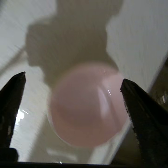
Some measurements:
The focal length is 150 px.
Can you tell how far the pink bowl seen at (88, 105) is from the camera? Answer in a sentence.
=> Measured from the camera, the pink bowl seen at (88, 105) is 276mm away.
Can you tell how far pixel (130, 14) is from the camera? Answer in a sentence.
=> Measured from the camera, pixel (130, 14) is 281mm away.
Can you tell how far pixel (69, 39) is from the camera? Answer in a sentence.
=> Measured from the camera, pixel (69, 39) is 248mm away.
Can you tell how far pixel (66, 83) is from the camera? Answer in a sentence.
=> Measured from the camera, pixel (66, 83) is 256mm away.
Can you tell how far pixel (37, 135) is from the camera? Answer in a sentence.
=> Measured from the camera, pixel (37, 135) is 253mm away.
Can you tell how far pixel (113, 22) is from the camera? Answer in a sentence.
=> Measured from the camera, pixel (113, 22) is 272mm away.
